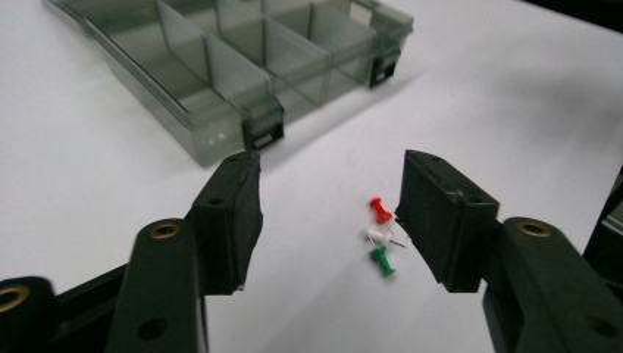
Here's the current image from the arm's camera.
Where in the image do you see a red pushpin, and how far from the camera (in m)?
(381, 211), 0.171 m

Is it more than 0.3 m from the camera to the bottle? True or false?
can't see any bottle

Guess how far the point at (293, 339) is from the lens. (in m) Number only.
0.130

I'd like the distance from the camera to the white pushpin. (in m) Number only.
0.165

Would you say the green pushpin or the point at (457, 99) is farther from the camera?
point at (457, 99)

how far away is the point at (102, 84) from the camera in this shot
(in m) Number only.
0.224

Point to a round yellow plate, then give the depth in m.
no round yellow plate visible

